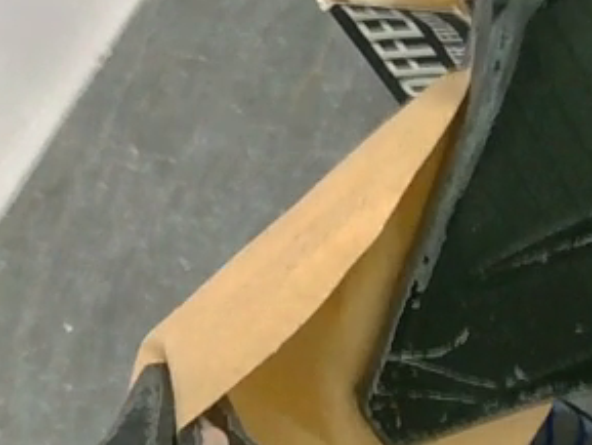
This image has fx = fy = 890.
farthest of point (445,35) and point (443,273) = point (445,35)
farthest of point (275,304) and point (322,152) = point (322,152)
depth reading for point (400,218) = 6 inches
